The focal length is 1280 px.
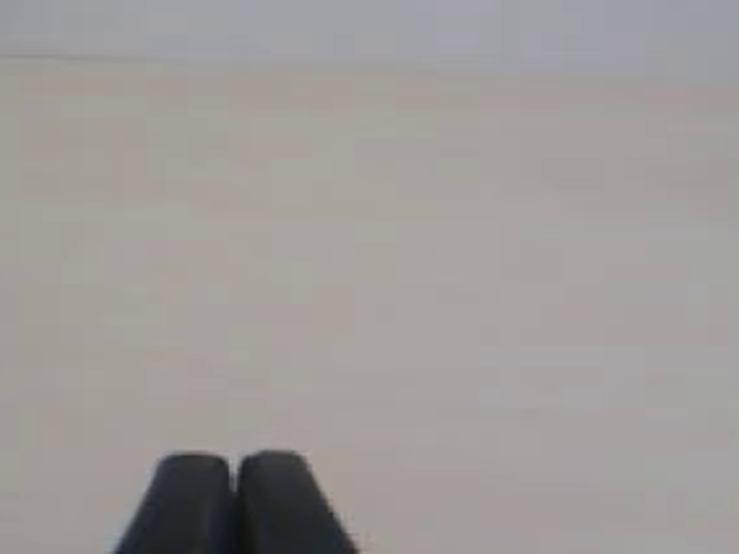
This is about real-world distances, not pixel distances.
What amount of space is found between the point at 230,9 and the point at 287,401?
10.54 inches

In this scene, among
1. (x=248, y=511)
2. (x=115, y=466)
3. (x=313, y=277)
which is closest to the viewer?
(x=248, y=511)

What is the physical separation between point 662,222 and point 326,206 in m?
0.148

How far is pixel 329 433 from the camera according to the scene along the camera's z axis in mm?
436

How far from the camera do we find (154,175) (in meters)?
0.560

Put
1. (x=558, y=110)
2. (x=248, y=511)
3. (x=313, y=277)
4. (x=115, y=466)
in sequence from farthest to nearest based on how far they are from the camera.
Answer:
(x=558, y=110) → (x=313, y=277) → (x=115, y=466) → (x=248, y=511)

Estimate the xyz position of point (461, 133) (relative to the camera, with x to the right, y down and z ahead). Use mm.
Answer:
(45, -70, 629)

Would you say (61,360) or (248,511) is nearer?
(248,511)

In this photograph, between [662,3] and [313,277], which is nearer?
[313,277]

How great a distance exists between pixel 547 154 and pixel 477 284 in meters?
0.125

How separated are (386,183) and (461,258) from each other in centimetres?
6.3

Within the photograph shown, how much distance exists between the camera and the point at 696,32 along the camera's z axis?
0.687 metres

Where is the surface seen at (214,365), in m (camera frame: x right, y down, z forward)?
(-0.055, 0.032, 0.457)

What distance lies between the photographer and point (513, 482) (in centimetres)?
42.9

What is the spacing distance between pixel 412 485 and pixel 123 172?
0.708 ft

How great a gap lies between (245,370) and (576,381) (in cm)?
12.0

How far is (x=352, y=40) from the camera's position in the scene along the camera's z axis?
2.170ft

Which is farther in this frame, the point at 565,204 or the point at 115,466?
the point at 565,204

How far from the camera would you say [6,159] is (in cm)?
55.5

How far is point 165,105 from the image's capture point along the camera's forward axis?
2.027ft

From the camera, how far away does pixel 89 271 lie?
0.493 m

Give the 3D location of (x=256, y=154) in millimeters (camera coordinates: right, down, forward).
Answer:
(-52, -56, 587)

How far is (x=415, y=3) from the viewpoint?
2.145ft
